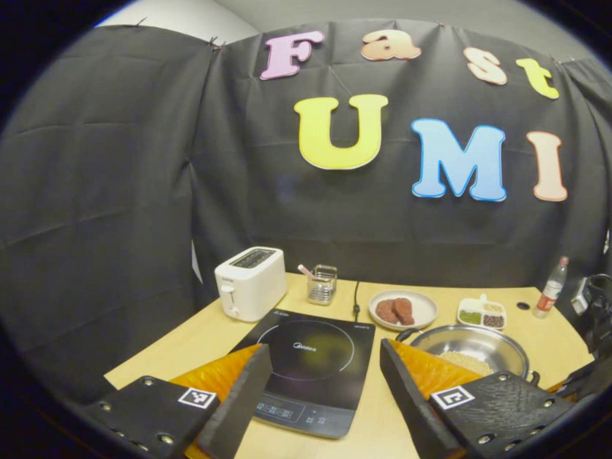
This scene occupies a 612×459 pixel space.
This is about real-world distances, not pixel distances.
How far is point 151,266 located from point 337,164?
0.884 meters

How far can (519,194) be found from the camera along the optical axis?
0.585 m

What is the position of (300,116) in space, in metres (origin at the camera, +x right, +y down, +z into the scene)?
(-0.032, -0.496, 0.806)

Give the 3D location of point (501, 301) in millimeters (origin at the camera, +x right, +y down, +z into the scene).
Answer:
(689, 294, 570)

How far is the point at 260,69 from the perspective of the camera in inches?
31.78

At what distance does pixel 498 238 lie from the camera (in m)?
0.655

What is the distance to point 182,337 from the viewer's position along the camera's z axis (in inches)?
19.89

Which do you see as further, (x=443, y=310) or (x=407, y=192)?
(x=407, y=192)

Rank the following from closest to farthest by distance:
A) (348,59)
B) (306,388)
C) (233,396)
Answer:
(233,396), (306,388), (348,59)

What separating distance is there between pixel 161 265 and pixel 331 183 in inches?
31.74

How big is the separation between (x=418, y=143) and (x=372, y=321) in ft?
2.220

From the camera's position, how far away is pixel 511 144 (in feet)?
1.794

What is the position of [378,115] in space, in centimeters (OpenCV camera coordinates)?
(24.6, -46.4, 70.6)

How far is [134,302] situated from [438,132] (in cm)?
138.6

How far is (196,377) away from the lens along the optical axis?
89 mm

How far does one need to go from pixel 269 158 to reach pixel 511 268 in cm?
111.6

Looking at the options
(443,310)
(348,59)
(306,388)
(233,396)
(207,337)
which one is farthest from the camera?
(348,59)

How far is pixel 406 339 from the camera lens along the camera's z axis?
0.487 metres

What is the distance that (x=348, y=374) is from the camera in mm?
355

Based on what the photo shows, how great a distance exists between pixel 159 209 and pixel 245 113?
1.952ft

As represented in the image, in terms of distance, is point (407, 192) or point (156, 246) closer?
point (407, 192)

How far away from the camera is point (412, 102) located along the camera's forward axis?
2.139 ft
